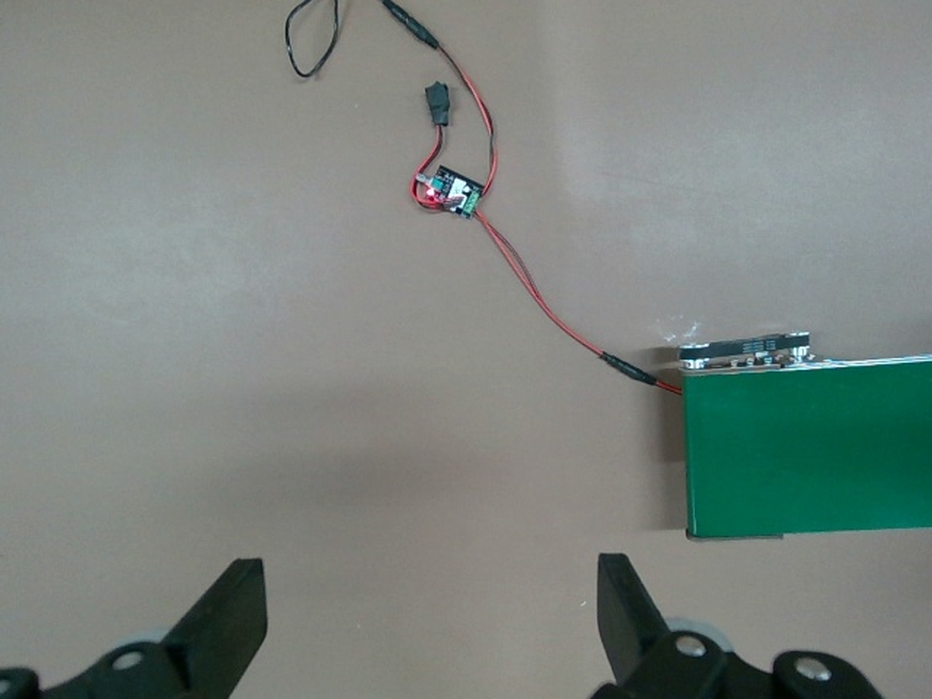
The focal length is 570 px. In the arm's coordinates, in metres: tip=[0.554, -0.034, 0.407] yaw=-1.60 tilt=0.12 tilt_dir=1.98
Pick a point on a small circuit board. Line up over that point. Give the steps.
Small circuit board: at (450, 191)
Spot straight below the gripper: (505, 359)
Offset right in the image ≈ -0.051 m
Offset up in the image ≈ 0.167 m
Image right, in the arm's axes = (cos(yaw), sin(yaw)) = (cos(-1.60), sin(-1.60)) = (-0.029, -1.000)
Image up, in the arm's axes = (-sin(yaw), cos(yaw)) = (1.000, -0.029)
Move = offset right × image right + offset up × image up = -0.051 × (-0.029, -1.000) + 0.167 × (1.000, -0.029) = (0.168, 0.046) m
Target = tip + move = (0.554, -0.034) + (0.168, 0.046) = (0.722, 0.012) m
Distance to move = √(0.168² + 0.046²) = 0.174 m
Lined up to begin with (within 0.02 m)? 0.174 ≥ 0.02, so no
